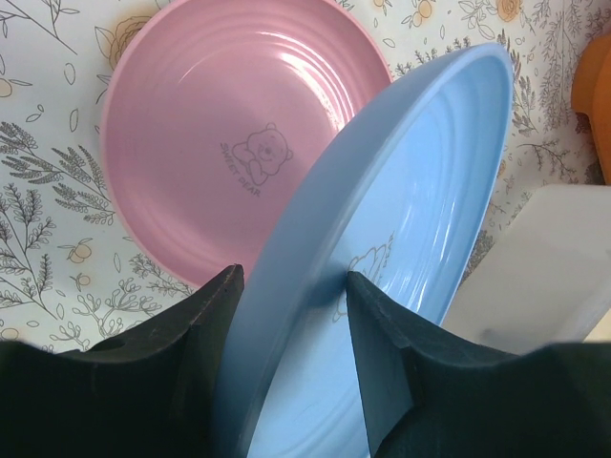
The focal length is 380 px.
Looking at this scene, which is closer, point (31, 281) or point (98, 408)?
point (98, 408)

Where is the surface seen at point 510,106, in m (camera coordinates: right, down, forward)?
(0.092, -0.055, 0.161)

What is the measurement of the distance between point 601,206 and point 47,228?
1.389 feet

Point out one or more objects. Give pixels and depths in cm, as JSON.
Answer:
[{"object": "pink plate", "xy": [221, 134], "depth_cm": 24.3}, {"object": "light blue plate", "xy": [420, 211], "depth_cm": 19.3}]

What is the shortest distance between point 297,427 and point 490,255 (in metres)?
0.30

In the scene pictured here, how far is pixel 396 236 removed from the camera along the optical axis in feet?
0.60

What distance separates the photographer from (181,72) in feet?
0.74

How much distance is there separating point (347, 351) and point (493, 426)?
13.6 cm

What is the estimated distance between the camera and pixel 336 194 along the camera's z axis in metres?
0.09

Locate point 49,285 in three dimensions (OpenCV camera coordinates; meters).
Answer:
(-0.157, 0.034, 0.234)

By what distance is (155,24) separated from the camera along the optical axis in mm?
195

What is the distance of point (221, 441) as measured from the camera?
0.302 ft

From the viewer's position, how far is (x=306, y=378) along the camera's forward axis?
151 mm

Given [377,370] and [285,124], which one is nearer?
[377,370]

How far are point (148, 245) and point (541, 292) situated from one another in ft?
0.99

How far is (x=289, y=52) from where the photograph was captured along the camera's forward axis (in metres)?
0.24

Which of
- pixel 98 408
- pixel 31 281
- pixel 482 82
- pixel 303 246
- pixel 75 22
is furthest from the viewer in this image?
pixel 31 281

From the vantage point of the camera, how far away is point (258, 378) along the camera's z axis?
85mm
